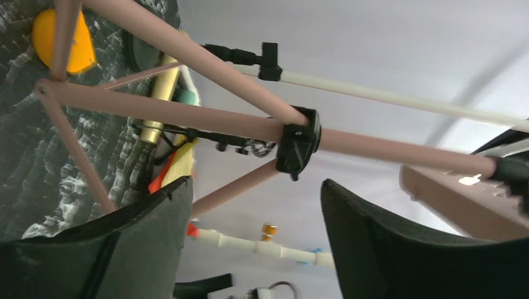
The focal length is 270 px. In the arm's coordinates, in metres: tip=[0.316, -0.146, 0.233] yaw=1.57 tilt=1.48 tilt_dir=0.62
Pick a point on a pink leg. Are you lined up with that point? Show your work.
Pink leg: at (133, 12)
Where the gripper would land if lowered vertically: left of the image
Offset right in the image ≈ 0.077 m
Offset up in the image ≈ 0.003 m
Image right, in the arm's axes = (cos(yaw), sin(yaw)) = (cos(1.57), sin(1.57)) = (0.001, 1.000)
Image up, in the arm's axes = (-sin(yaw), cos(yaw)) = (-1.000, 0.001)
Move = offset right * image right + offset up * image up = 0.077 * (0.001, 1.000) + 0.003 * (-1.000, 0.001) = (-0.003, 0.077) m
Goal = tip + move = (0.316, -0.146) + (-0.003, 0.077) = (0.313, -0.069) m
Length of the move = sqrt((-0.003)^2 + 0.077^2) = 0.077 m
Lined up (within 0.02 m)? 0.077 >= 0.02, so no
